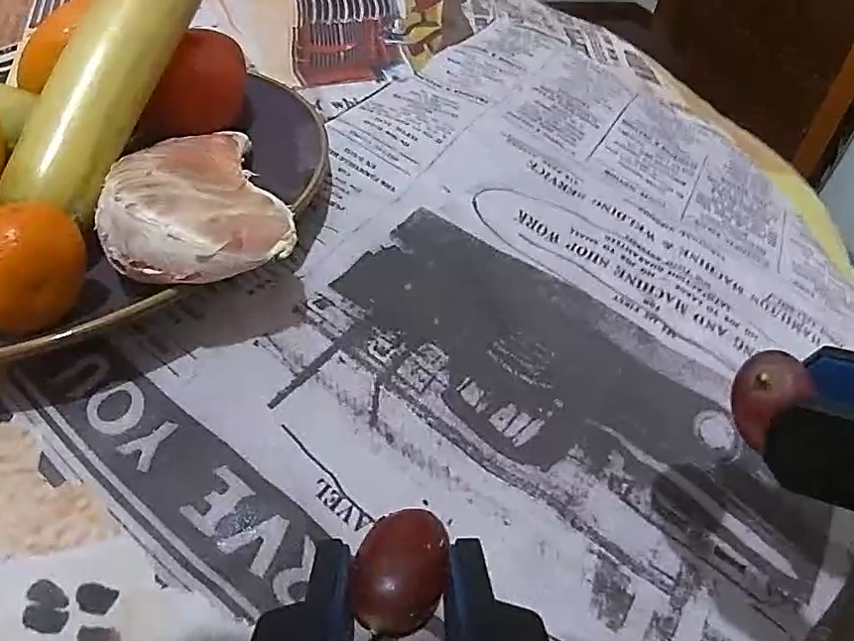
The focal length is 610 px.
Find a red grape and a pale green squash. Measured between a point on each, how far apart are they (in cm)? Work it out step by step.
Red grape: at (402, 569), depth: about 11.4 cm
Pale green squash: at (100, 84), depth: about 14.8 cm
Difference in the image plane: about 15.6 cm
Depth difference = 14.8 - 11.4 = 3.4 cm
Distance = sqrt(difference in the image plane^2 + depth difference^2) = sqrt(15.6^2 + 3.4^2) = 16.0 cm
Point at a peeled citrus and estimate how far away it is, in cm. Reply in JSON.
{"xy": [194, 221], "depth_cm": 12.9}
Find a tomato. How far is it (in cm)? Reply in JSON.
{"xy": [199, 81], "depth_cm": 18.8}
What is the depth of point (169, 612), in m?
0.116
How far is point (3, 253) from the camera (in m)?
0.118
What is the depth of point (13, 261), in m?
0.120
